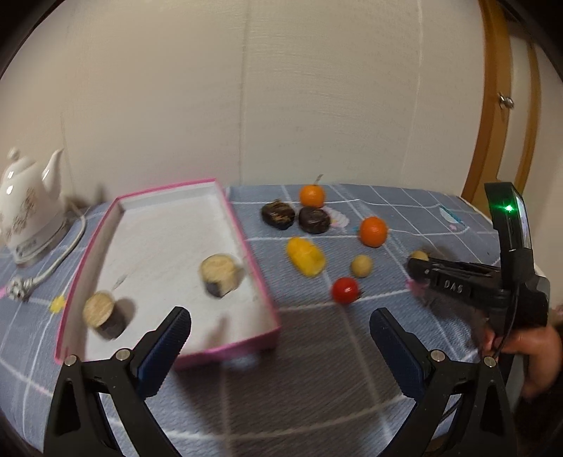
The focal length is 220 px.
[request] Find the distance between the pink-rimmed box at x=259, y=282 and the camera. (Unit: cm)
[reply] Along the camera's viewing axis, the pink-rimmed box at x=259, y=282 is 16.7 centimetres out.
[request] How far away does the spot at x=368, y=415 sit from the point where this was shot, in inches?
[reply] From the lens, the spot at x=368, y=415 is about 4.1 inches away.
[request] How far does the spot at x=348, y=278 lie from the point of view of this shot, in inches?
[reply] The spot at x=348, y=278 sits 7.3 inches from the camera.
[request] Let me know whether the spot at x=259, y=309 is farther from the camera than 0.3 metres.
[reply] nope
